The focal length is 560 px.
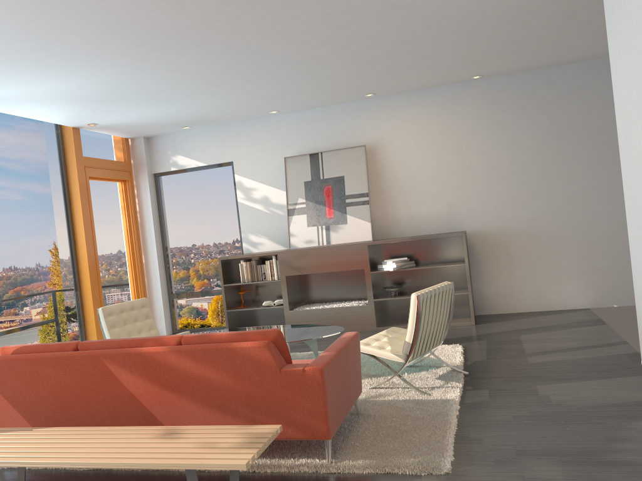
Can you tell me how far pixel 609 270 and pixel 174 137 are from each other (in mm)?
6488

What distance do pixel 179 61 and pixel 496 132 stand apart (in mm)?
4231

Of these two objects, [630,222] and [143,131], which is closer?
[630,222]

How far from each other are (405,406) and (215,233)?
5.26 m

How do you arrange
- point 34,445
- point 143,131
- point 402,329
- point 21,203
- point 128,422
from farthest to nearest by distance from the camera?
point 143,131 → point 21,203 → point 402,329 → point 128,422 → point 34,445

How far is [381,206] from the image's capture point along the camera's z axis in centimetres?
784

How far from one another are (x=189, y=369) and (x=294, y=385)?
0.66 metres

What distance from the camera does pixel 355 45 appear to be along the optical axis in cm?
542

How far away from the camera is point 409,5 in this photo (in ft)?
15.0

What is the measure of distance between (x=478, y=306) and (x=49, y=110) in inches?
234

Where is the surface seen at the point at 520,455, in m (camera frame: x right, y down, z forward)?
(1.14, 1.25, 3.16)

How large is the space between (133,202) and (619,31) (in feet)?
23.2

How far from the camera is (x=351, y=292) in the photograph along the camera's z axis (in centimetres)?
733

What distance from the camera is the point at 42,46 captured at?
4.55m

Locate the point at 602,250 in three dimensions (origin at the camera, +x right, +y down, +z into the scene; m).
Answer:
(3.59, 0.19, 7.08)

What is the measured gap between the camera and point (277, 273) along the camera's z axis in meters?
7.66

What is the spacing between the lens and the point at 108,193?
8247 mm

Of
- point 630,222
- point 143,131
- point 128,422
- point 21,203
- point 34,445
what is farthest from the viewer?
point 143,131

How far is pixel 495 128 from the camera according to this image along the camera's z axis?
7.38 m

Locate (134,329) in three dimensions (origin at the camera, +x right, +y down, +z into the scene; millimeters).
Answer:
(-2086, 1053, 6216)

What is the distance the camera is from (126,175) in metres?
8.57

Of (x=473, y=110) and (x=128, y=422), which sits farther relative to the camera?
(x=473, y=110)
